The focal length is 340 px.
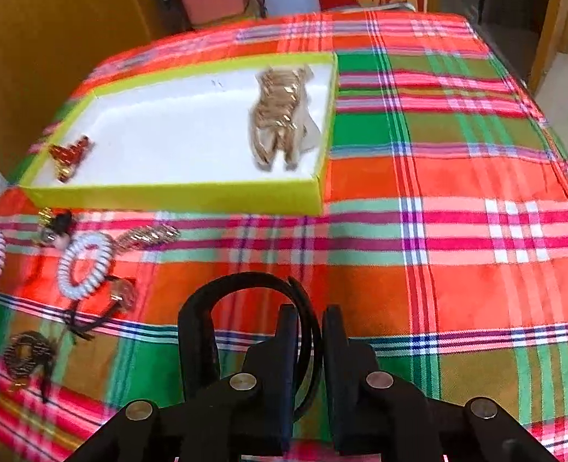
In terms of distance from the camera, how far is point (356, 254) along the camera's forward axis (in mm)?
186

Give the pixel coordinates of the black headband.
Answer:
[217, 293]

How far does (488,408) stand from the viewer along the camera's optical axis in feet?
0.19

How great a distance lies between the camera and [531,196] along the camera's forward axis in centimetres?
18.2

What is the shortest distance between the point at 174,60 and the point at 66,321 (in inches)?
13.27

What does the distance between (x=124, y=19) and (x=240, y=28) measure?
1.543 feet

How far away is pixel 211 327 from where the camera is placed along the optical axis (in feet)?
0.42

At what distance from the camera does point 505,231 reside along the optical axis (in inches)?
6.85

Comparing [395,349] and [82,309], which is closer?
[395,349]

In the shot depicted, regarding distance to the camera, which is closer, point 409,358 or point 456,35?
point 409,358

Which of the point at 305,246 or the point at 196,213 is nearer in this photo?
the point at 305,246

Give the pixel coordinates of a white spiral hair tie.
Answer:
(84, 266)

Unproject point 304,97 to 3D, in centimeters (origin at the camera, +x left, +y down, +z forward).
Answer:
(-1.2, -8.6, 20.4)

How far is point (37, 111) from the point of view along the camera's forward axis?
780 millimetres

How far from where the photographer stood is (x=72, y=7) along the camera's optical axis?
0.56 m

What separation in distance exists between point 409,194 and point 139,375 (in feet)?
0.64

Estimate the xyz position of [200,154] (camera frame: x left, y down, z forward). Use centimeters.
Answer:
(6.7, -6.0, 25.6)

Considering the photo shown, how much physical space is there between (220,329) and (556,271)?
201 millimetres

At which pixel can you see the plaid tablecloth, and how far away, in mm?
(445, 214), 188 mm

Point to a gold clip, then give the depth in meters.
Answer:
(147, 238), 0.219 meters

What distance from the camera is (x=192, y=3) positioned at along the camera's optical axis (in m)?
0.81
